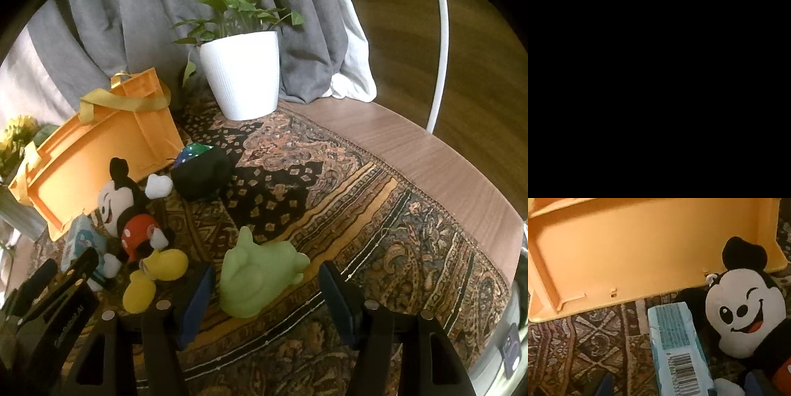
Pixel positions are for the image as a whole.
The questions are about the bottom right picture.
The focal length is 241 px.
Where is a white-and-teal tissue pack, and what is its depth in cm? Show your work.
Position in the image: (682, 355)
Opposite edges: (656, 375), (707, 366)
Span in the image = √((707 - 656)² + (375 - 366)²) = 52 px
Physical span ≈ 2.6 cm
Distance = focal length · physical span / span in the image = 241 · 2.6 / 52 = 12.1 cm
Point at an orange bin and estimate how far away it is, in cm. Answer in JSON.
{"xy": [643, 229], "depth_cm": 19.6}
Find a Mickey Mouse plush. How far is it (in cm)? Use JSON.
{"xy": [760, 319], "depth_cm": 14.8}
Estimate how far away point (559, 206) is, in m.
0.15
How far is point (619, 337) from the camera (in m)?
0.20
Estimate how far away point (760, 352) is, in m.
0.15
